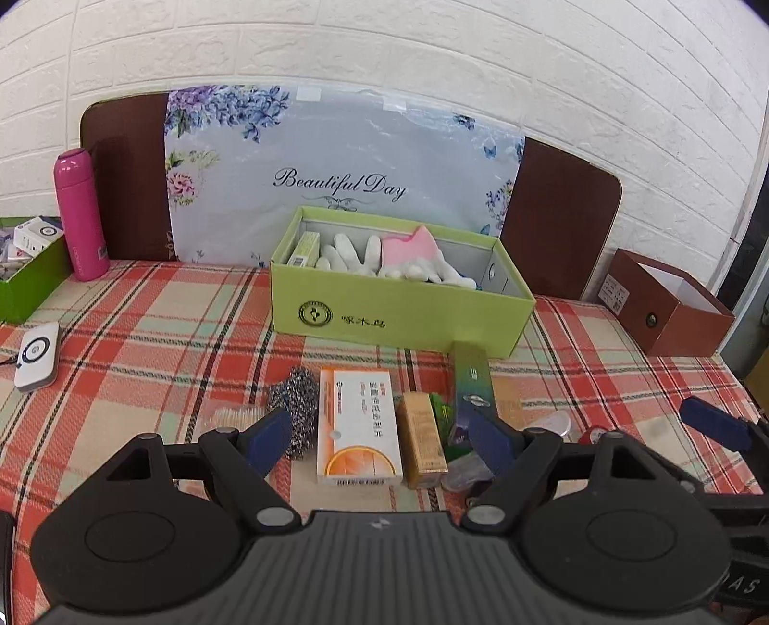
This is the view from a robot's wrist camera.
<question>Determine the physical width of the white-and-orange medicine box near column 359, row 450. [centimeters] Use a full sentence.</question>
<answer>A grasp on the white-and-orange medicine box near column 359, row 450 requires a jaw opening of about 6.5cm.</answer>
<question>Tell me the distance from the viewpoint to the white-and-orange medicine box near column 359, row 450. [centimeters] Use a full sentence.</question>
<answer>In this image, the depth of the white-and-orange medicine box near column 359, row 450 is roughly 26.7cm.</answer>
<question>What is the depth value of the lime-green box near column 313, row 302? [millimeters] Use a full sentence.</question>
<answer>Relative to the camera, the lime-green box near column 313, row 302 sits at a depth of 356mm.</answer>
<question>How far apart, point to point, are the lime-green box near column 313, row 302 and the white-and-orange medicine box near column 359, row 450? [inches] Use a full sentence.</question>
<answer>The distance from the lime-green box near column 313, row 302 to the white-and-orange medicine box near column 359, row 450 is 6.2in.</answer>
